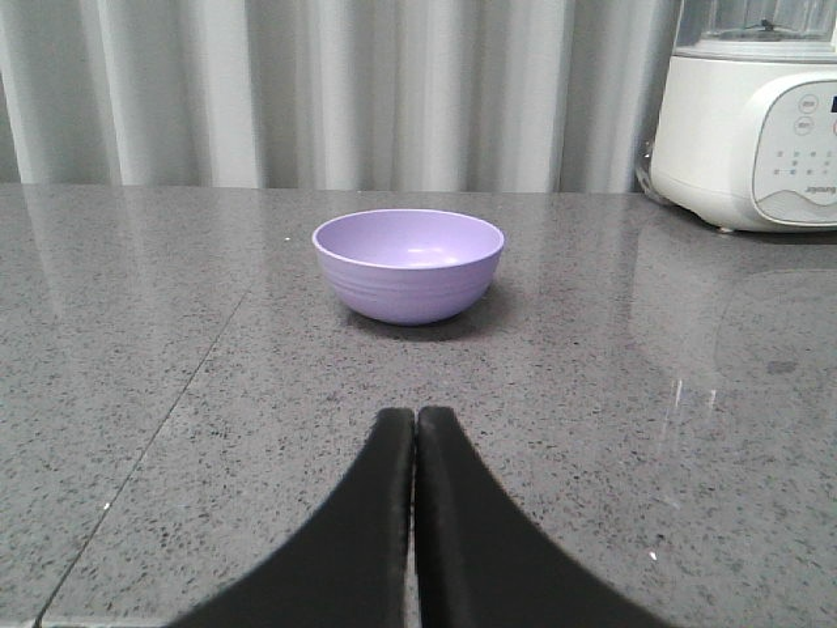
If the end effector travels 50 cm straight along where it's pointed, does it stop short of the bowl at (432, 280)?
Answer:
No.
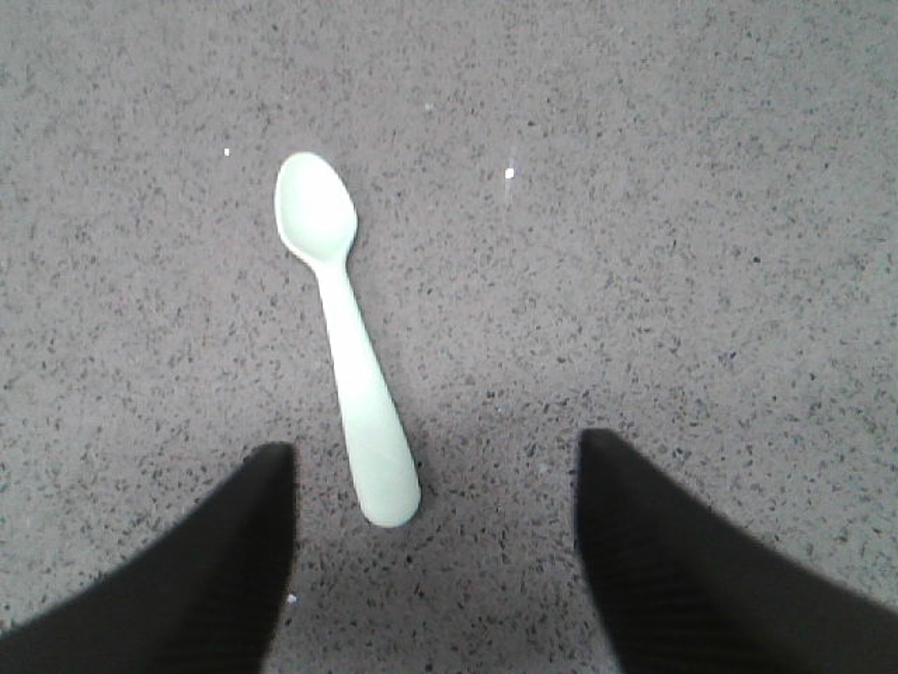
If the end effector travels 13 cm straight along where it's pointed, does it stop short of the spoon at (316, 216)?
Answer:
Yes.
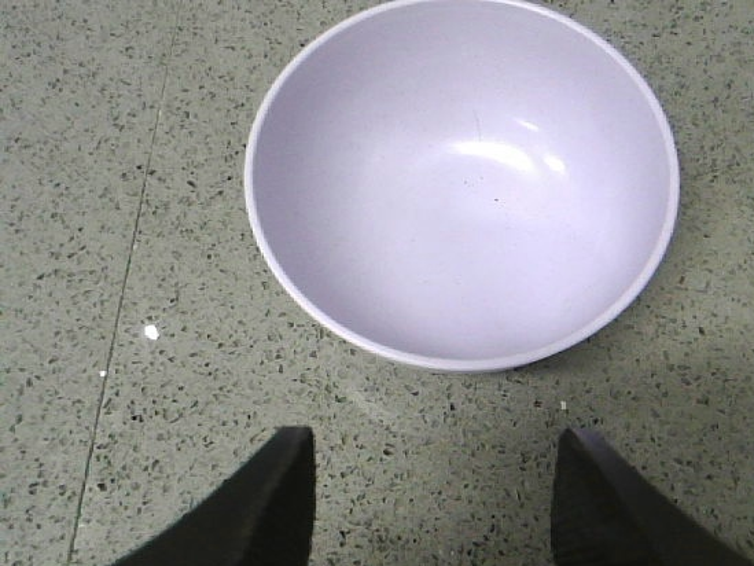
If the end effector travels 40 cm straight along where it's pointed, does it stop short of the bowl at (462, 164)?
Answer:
No.
